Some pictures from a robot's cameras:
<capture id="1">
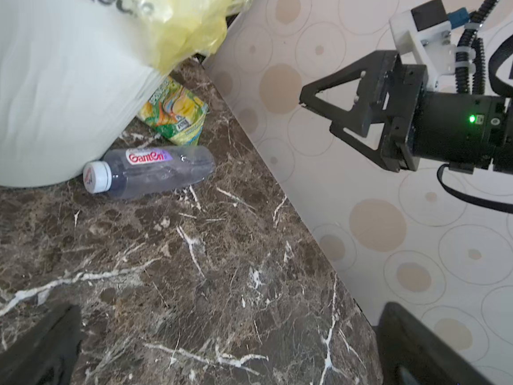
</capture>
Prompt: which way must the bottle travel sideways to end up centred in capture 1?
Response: right

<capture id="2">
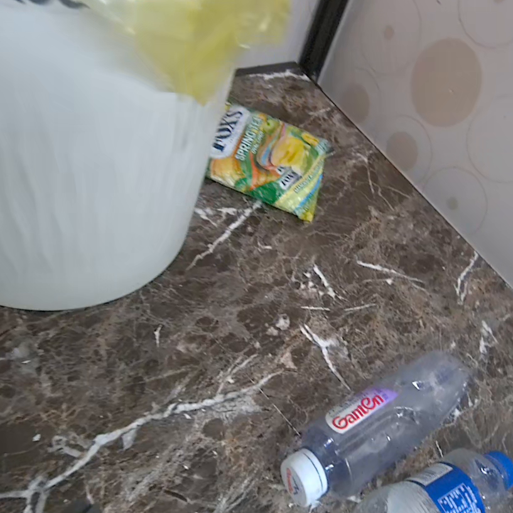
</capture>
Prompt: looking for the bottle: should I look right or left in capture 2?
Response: right

